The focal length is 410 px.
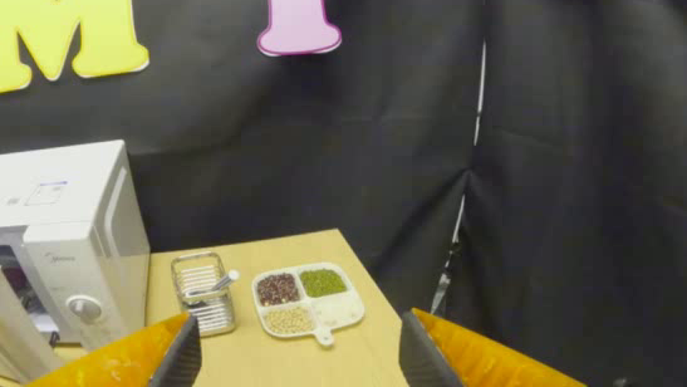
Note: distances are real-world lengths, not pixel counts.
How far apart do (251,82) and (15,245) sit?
55.9cm

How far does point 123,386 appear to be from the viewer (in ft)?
0.283

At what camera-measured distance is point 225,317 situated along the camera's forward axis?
55.1 cm

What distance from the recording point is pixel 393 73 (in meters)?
0.848

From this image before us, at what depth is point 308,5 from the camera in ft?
2.340

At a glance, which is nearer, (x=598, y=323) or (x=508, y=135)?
(x=598, y=323)

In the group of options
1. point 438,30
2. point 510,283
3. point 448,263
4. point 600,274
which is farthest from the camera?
point 448,263

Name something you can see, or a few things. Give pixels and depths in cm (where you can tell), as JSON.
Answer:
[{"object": "microwave", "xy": [29, 200], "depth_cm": 38.4}, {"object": "wire basket", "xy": [205, 292]}]

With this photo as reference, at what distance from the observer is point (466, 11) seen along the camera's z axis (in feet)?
2.727

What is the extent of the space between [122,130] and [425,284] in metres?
0.992

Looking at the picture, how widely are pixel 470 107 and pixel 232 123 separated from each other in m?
0.583

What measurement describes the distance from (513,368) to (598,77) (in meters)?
0.764

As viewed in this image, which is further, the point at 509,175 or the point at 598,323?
the point at 509,175

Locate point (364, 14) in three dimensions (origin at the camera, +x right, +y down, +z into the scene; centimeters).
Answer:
(5.6, -42.1, 76.3)

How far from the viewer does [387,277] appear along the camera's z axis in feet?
3.735

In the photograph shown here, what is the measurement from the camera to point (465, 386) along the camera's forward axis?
0.319 feet

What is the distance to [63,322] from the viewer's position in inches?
16.22

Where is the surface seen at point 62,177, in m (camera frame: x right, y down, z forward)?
(-0.385, -0.019, 0.453)
